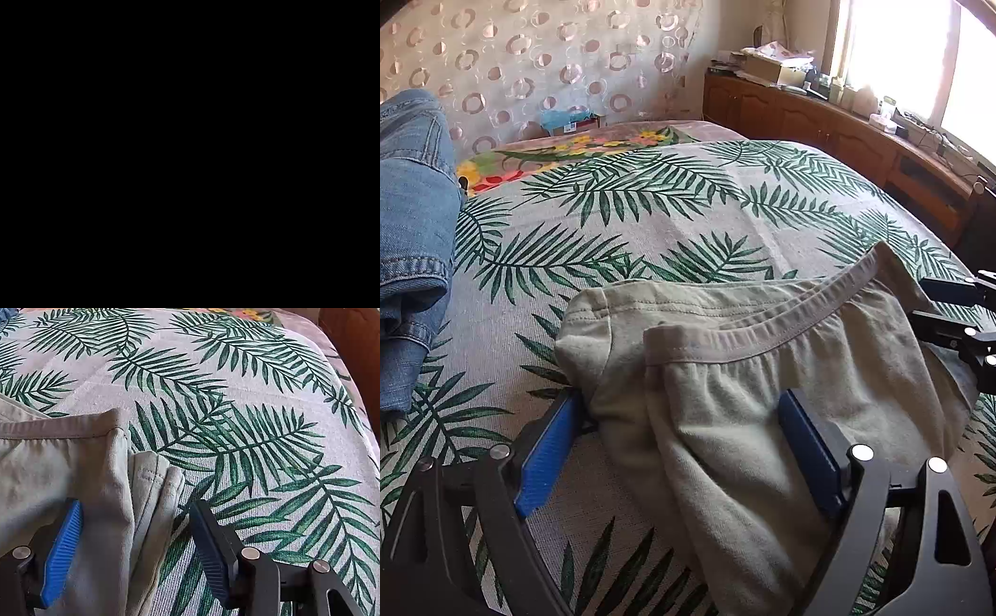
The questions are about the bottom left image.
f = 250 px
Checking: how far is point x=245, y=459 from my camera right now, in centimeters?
Approx. 16.4 centimeters.
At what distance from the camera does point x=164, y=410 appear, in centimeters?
Approx. 18.2 centimeters.
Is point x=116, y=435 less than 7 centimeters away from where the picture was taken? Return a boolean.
False
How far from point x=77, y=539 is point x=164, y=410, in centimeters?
Approx. 11.2 centimeters.
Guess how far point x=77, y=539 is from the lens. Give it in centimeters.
Approx. 10.3 centimeters.
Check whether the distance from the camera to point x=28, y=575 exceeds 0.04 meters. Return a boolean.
True
